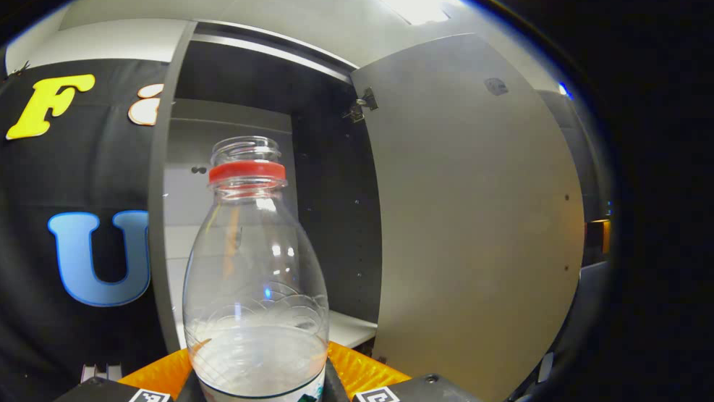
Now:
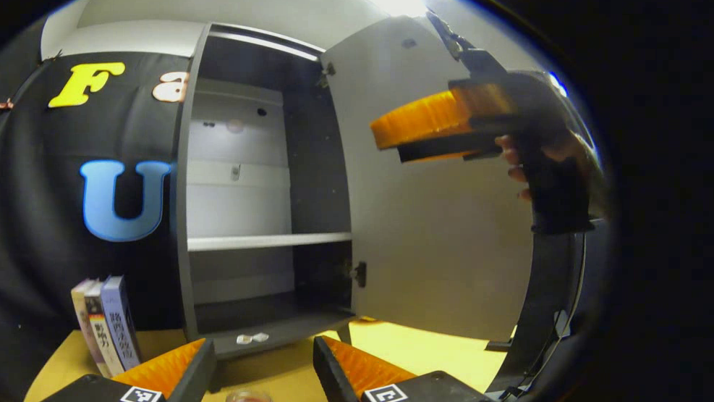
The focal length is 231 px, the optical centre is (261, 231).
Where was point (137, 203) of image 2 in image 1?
[120, 264]
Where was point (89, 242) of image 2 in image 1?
[72, 307]
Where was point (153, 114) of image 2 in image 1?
[129, 143]
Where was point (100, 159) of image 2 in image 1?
[70, 211]
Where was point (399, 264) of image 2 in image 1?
[422, 369]
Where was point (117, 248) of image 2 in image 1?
[103, 313]
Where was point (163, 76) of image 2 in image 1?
[142, 90]
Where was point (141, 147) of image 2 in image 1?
[116, 191]
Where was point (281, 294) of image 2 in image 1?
hidden
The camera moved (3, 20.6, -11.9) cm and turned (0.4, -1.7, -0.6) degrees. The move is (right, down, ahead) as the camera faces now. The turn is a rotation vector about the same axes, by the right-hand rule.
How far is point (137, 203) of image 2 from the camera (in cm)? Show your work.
In image 1: (120, 264)
Lens distortion: too large to triangulate
Estimated depth ≈ 67.2 cm
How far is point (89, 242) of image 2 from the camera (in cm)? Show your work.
In image 1: (72, 307)
Lens distortion: too large to triangulate
Estimated depth ≈ 58.4 cm
